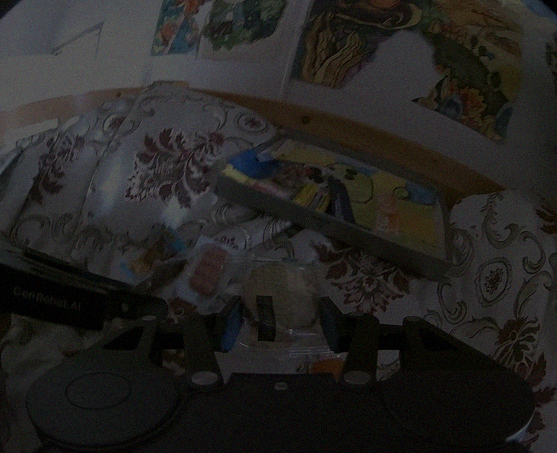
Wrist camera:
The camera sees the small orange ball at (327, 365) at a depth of 216 millimetres.
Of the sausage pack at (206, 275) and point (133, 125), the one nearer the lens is the sausage pack at (206, 275).
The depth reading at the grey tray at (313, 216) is 330 millimetres.
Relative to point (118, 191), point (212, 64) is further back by 265 millimetres.
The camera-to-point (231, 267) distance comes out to 302 millimetres.
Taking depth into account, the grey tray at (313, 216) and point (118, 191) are 288 millimetres apart.
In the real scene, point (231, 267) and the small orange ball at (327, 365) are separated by 156 millimetres, point to point.
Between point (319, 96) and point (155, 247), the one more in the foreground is point (155, 247).
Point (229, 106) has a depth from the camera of 472 millimetres.
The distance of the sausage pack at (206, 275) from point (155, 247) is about 85 millimetres.
